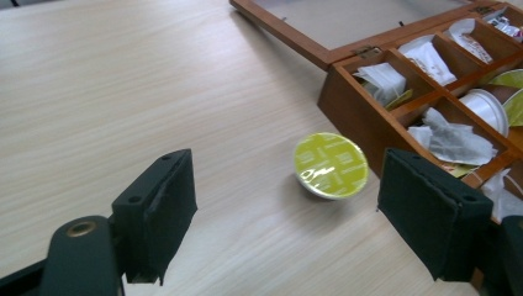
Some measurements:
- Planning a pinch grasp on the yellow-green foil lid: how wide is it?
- 51 mm
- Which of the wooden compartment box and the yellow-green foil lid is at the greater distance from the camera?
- the wooden compartment box
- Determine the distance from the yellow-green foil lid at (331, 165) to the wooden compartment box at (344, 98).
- 67 mm
